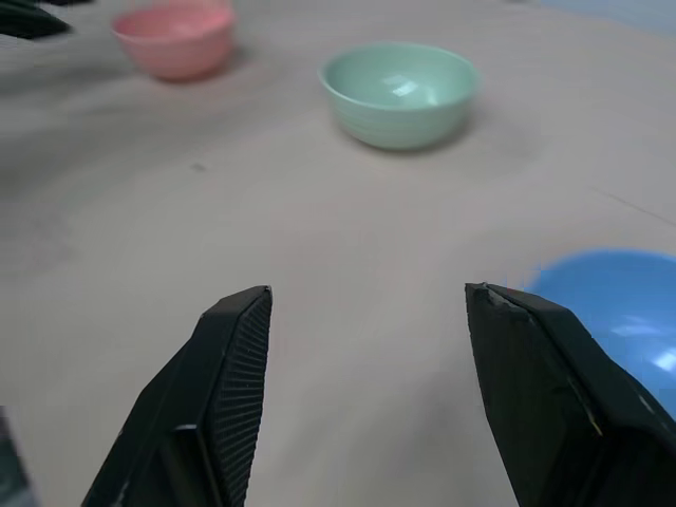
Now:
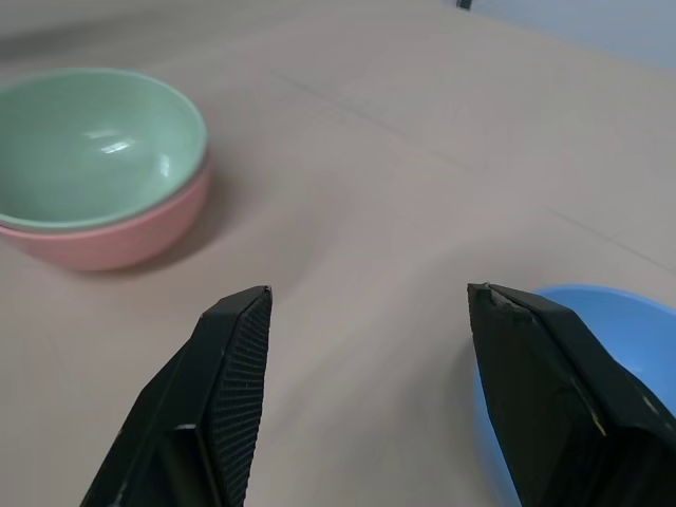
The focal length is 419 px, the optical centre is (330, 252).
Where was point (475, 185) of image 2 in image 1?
[525, 171]
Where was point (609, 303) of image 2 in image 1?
[665, 276]
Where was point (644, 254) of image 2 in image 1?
out of view
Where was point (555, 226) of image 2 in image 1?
[607, 210]
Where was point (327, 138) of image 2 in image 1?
hidden
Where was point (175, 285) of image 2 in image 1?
[239, 259]
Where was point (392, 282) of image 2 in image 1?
[442, 260]
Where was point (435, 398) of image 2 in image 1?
hidden
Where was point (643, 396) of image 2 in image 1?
on the gripper
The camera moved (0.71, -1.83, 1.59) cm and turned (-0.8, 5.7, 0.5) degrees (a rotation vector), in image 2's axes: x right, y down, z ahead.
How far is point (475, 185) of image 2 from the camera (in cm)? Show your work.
In image 1: (525, 171)
Lens distortion: small
Corrected for the turn = (525, 171) rotated by (0.8, -5.7, -0.5) degrees = (476, 167)
Shift in y = 167 − 185 = -18 px
Pixels from centre = 167 − 252 = -85 px
Depth = (focal length × move down − pixels from centre × move ahead) / shift = (419 × (-1.83) − (-85) × 1.59) / (-18) = (-766.77 − (-135.15)) / (-18) = -631.62 / (-18) = 35.1 cm
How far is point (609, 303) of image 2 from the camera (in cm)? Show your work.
In image 1: (665, 276)
Lens distortion: too large to triangulate
Estimated depth ≈ 21.1 cm
